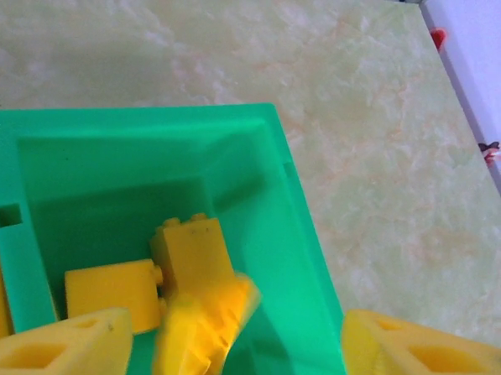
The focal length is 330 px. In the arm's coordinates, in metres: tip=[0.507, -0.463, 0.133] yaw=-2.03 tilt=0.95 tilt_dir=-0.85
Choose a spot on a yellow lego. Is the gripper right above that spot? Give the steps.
Yellow lego: at (123, 284)
Where the gripper would land: (167, 308)
Offset right in the picture ≈ -0.021 m
Offset up in the picture ≈ 0.010 m
Picture right, in the arm's axes = (cos(yaw), sin(yaw)) = (cos(-2.03), sin(-2.03)) = (-0.443, -0.896)
Picture up, in the arm's axes = (-sin(yaw), cos(yaw)) = (0.896, -0.443)
Move = offset right × picture right + offset up × picture up = -0.021 × (-0.443, -0.896) + 0.010 × (0.896, -0.443) = (0.018, 0.014) m
New position = tip + move = (0.507, -0.463) + (0.018, 0.014) = (0.525, -0.449) m
Length of the move = √(0.018² + 0.014²) = 0.023 m
Lined up (within 0.02 m)? 0.023 ≥ 0.02, so no
